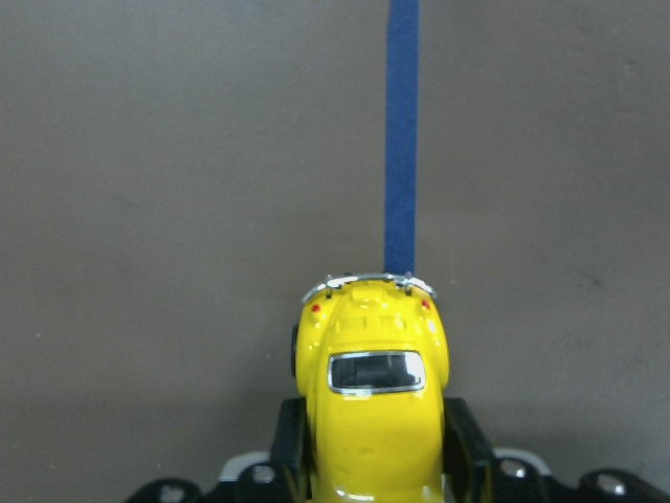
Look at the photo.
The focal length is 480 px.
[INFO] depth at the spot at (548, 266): 16.2 centimetres
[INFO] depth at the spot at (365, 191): 15.8 centimetres
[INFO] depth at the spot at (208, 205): 15.8 centimetres
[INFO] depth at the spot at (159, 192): 15.8 centimetres
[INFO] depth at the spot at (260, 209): 15.9 centimetres
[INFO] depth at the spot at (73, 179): 15.7 centimetres
